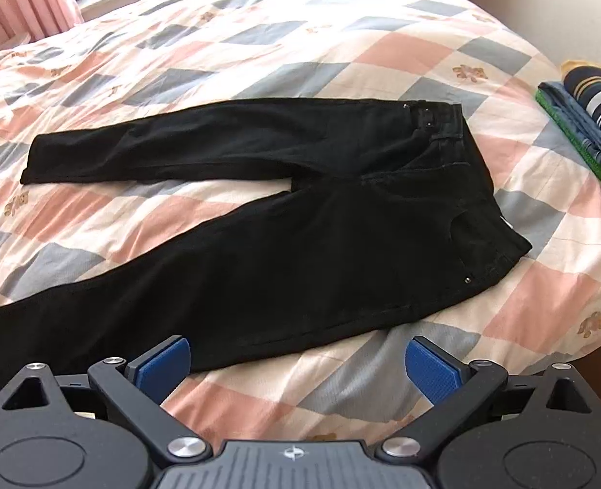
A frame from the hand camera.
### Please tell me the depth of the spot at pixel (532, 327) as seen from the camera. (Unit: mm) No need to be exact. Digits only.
386

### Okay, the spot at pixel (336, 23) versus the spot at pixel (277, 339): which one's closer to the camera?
spot at pixel (277, 339)

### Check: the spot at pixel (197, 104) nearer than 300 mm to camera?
Nope

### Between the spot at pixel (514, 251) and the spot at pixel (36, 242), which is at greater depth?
spot at pixel (36, 242)

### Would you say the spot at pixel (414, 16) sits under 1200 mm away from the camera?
Yep

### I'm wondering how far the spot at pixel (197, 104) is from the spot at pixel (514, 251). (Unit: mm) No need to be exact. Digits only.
596

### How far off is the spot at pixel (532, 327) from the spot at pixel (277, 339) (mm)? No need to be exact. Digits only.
323

